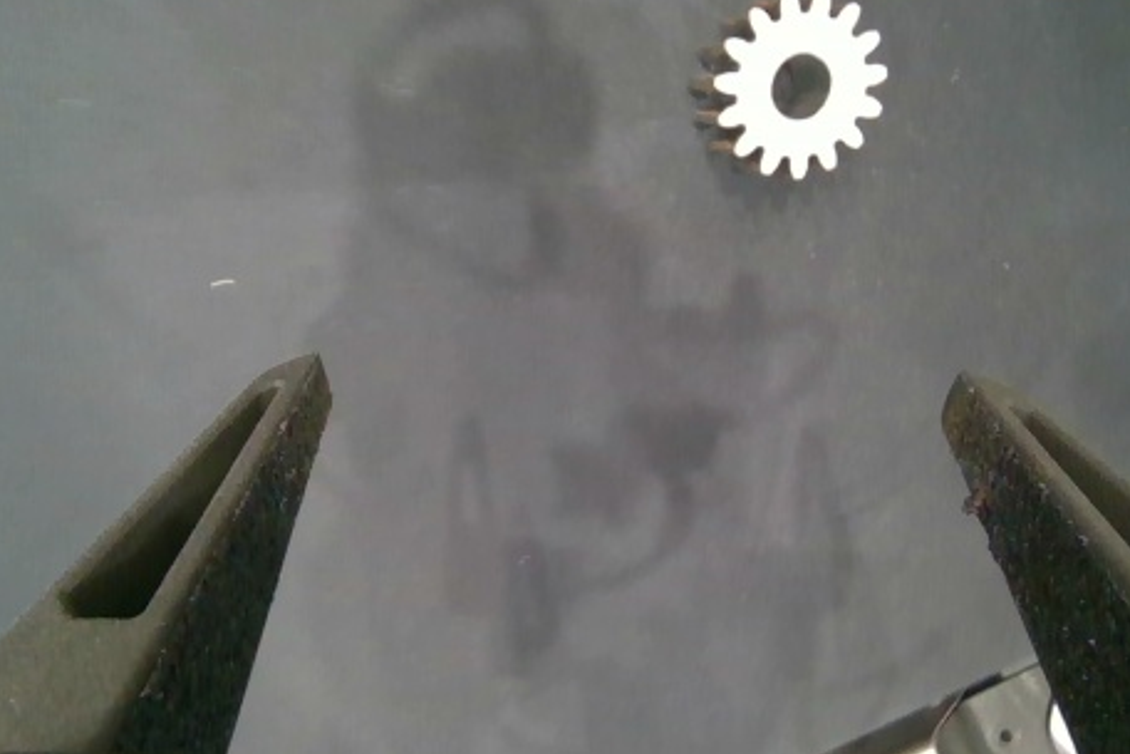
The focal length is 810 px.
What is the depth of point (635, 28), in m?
0.205
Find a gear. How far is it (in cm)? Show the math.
Pixel: (794, 50)
Edge pixels: (722, 45), (866, 118)
Size in pixels = sqrt((866 - 722)^2 + (118 - 45)^2) = 161 px
True size ≈ 4.0 cm
Distance from the camera = focal length * true size / size in pixels = 810 * 4.0 / 161 = 20.1 cm
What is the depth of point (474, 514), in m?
0.253
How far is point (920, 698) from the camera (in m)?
0.307
